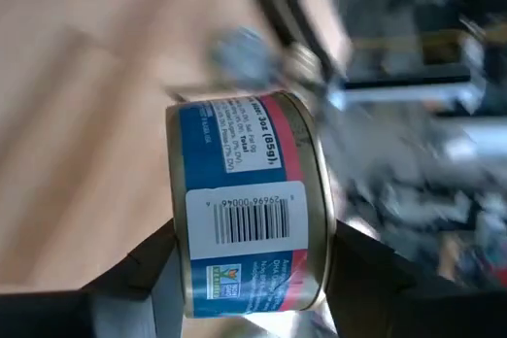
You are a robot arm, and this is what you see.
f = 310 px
> How much jaw opening does the short round blue-and-red labelled tin at pixel (249, 216) require in cm? Leave out the unit.
4.2
> Please tell me how long the short round blue-and-red labelled tin at pixel (249, 216) is. Measure in cm. Leave out the unit.
6.5
> depth from camera for the short round blue-and-red labelled tin at pixel (249, 216)
Measure in cm. Leave out the unit.
8.2
